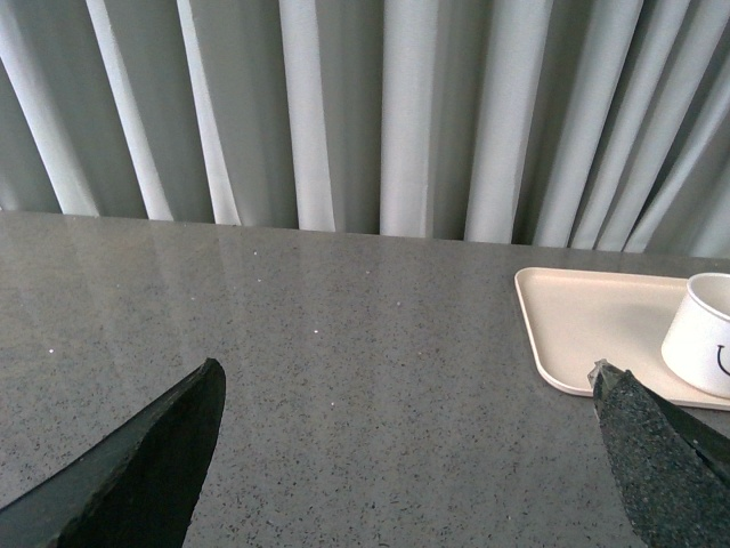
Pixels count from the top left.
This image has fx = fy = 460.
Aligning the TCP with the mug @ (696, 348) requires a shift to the right.
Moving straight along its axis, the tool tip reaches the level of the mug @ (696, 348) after 24 cm.
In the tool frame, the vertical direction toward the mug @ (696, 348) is down.
